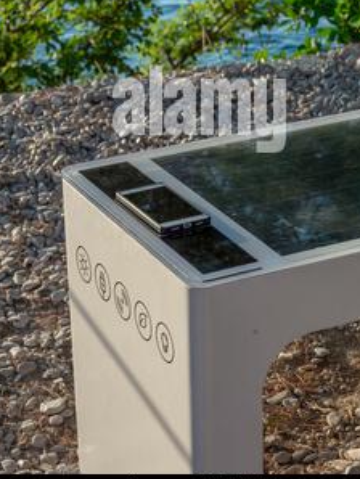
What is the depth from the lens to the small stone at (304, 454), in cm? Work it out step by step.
Edge pixels: (291, 454), (316, 454)
True size across the line of sight ≈ 4.2 cm
Size in pixels = 316 - 291 = 25 px
Focal length ≈ 1340 px
Depth = focal length × true size / size in pixels = 1340 × 4.2 / 25 = 225.1 cm
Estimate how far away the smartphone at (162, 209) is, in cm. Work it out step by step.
Edge pixels: (115, 192), (209, 221)
True size across the line of sight ≈ 13.8 cm
Size in pixels = √((209 - 115)² + (221 - 192)²) = 98 px
Depth = focal length × true size / size in pixels = 1340 × 13.8 / 98 = 188.7 cm
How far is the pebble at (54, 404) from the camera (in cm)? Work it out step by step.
Edge pixels: (39, 409), (65, 403)
True size across the line of sight ≈ 4.9 cm
Size in pixels = √((65 - 39)² + (409 - 403)²) = 27 px
Depth = focal length × true size / size in pixels = 1340 × 4.9 / 27 = 243.2 cm
